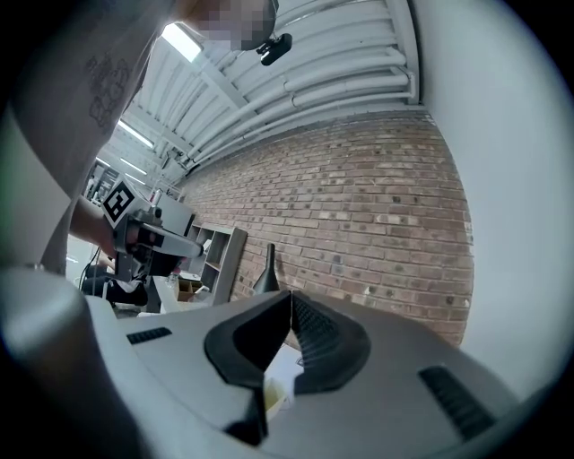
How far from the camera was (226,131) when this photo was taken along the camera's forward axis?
64.46 inches

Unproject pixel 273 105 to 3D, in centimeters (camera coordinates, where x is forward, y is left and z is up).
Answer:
(128.9, 18.8, 143.0)

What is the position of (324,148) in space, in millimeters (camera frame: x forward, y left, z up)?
(1004, -281, 633)

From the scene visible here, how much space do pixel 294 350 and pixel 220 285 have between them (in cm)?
65.1

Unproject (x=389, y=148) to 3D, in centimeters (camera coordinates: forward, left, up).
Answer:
(71.7, -67.4, 52.2)

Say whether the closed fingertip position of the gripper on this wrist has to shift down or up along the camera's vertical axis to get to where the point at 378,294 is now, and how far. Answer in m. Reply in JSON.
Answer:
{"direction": "down", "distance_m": 0.262}

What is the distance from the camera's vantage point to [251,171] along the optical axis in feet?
4.614

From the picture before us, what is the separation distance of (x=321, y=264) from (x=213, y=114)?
2.690 metres

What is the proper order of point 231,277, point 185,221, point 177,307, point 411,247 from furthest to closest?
point 185,221 → point 231,277 → point 177,307 → point 411,247

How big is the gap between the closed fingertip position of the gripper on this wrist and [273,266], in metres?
0.624

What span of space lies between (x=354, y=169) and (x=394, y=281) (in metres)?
0.685

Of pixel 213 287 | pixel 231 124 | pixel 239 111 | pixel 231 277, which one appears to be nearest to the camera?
pixel 231 277

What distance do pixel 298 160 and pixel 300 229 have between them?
0.636m

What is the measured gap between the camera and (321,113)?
3.746 ft

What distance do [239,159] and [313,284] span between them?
182.3cm

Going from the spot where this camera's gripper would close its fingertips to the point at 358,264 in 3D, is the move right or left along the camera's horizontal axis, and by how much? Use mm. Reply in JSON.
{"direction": "right", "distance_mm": 341}

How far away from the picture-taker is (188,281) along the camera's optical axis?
2.712 feet

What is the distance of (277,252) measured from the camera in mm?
862

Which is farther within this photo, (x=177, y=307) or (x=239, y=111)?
(x=239, y=111)

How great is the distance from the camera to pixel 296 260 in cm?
77.9

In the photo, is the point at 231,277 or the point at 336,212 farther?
the point at 231,277

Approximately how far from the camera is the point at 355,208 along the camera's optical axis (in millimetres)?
710

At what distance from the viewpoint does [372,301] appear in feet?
1.690

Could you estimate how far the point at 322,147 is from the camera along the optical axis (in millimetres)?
1015

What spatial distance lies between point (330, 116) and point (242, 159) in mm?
1202

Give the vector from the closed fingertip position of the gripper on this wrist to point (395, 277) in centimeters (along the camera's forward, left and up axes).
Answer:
(39.6, -48.5, -18.3)

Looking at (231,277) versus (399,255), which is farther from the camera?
(231,277)
